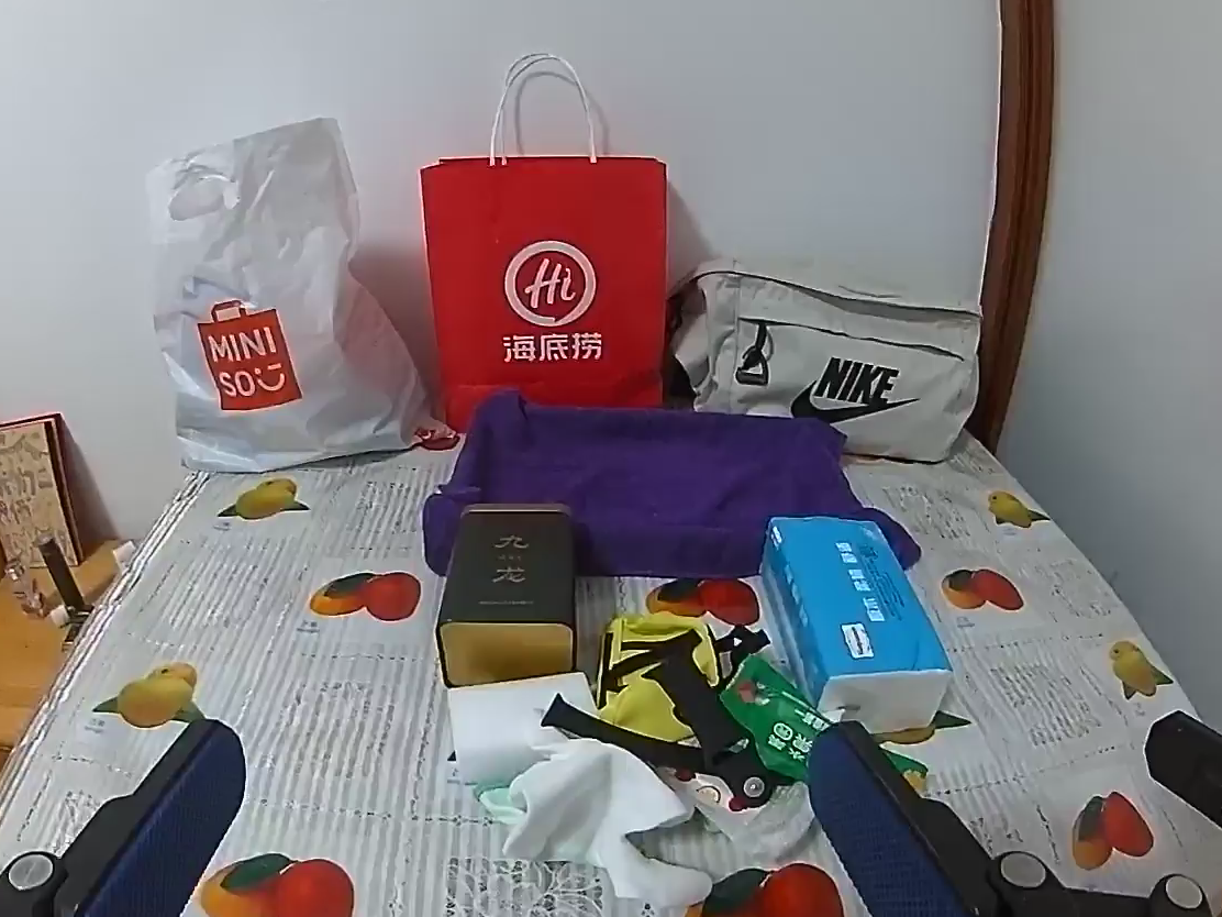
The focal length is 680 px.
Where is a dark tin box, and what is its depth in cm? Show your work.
Pixel: (507, 595)
Edges: (442, 596), (576, 596)
Size in pixels = 576 − 442 = 134 px
Physical size ≈ 7.9 cm
Distance = focal length × physical size ÷ size in pixels = 680 × 7.9 ÷ 134 = 40.1 cm
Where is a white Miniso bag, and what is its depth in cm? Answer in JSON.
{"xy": [259, 318], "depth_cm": 52.1}
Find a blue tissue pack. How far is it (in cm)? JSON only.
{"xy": [852, 616], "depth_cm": 37.2}
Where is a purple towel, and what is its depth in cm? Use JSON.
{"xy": [650, 473], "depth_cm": 61.3}
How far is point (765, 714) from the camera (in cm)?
33.2
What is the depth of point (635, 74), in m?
0.592
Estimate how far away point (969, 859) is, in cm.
6.6
